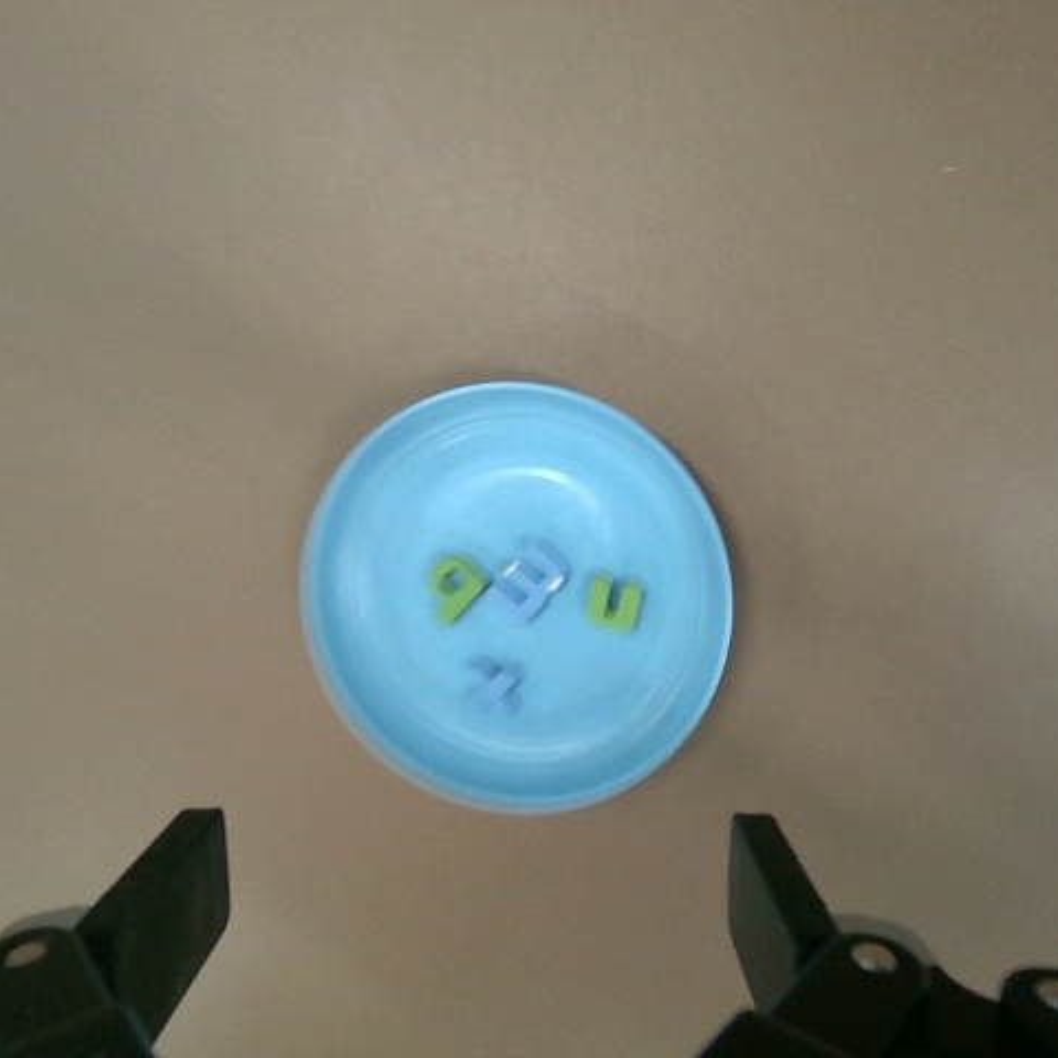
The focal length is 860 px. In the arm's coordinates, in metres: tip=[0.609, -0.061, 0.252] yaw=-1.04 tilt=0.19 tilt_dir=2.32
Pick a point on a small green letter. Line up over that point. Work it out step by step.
Small green letter: pixel (459, 583)
Where the gripper would land: (604, 604)
Gap right in the picture ≈ -0.070 m
Gap up in the picture ≈ 0.009 m
Picture right, in the arm's axes = (cos(yaw), sin(yaw)) = (cos(-1.04), sin(-1.04)) = (0.506, -0.862)
Picture up, in the arm's axes = (-sin(yaw), cos(yaw)) = (0.862, 0.506)
Move = gap right × picture right + gap up × picture up = -0.070 × (0.506, -0.862) + 0.009 × (0.862, 0.506) = (-0.028, 0.065) m
Target = tip + move = (0.609, -0.061) + (-0.028, 0.065) = (0.581, 0.004) m
Length of the move = √((-0.028)² + 0.065²) = 0.071 m
Lined up before the move (within 0.02 m)? 0.071 ≥ 0.02, so no
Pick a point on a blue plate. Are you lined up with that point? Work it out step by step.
Blue plate: pixel (516, 605)
Where the gripper would land: (604, 604)
Gap right in the picture ≈ -0.041 m
Gap up in the picture ≈ -0.001 m
Picture right, in the arm's axes = (cos(yaw), sin(yaw)) = (cos(-1.04), sin(-1.04)) = (0.506, -0.862)
Picture up, in the arm's axes = (-sin(yaw), cos(yaw)) = (0.862, 0.506)
Move = gap right × picture right + gap up × picture up = -0.041 × (0.506, -0.862) + (-0.001) × (0.862, 0.506) = (-0.022, 0.035) m
Target = tip + move = (0.609, -0.061) + (-0.022, 0.035) = (0.587, -0.026) m
Length of the move = √((-0.022)² + 0.035²) = 0.041 m
Lined up (within 0.02 m)? 0.041 ≥ 0.02, so no
